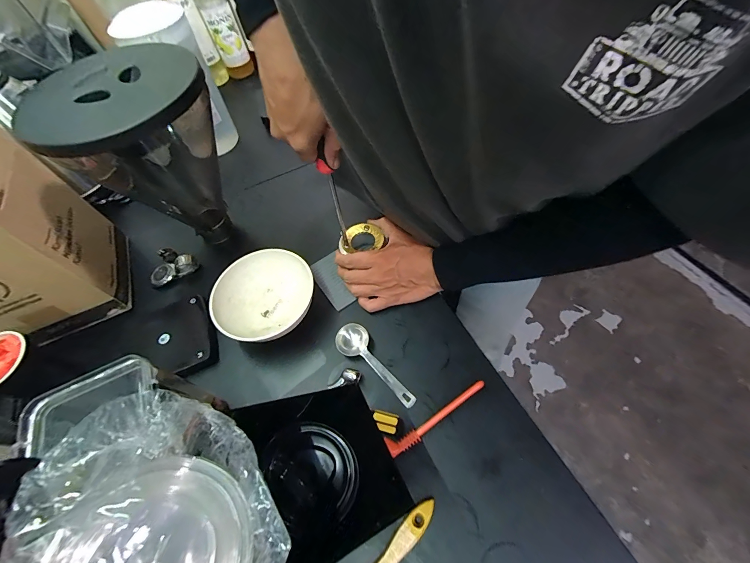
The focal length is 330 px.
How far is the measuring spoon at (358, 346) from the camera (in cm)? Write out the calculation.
Opposite edges: (337, 333), (416, 399)
Actual size across the line of sight ≈ 13.6 cm
Apparent size = √((416 - 337)² + (399 - 333)²) = 103 px
Depth = focal length × actual size / apparent size = 330 × 13.6 / 103 = 43.6 cm
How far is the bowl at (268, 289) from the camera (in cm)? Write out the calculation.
Opposite edges: (209, 295), (313, 295)
Actual size across the line of sight ≈ 15.2 cm
Apparent size = 313 - 209 = 104 px
Depth = focal length × actual size / apparent size = 330 × 15.2 / 104 = 48.2 cm
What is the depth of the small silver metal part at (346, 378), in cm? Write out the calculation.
Opposite edges: (328, 385), (361, 379)
Actual size across the line of sight ≈ 4.3 cm
Apparent size = √((361 - 328)² + (385 - 379)²) = 34 px
Depth = focal length × actual size / apparent size = 330 × 4.3 / 34 = 41.7 cm
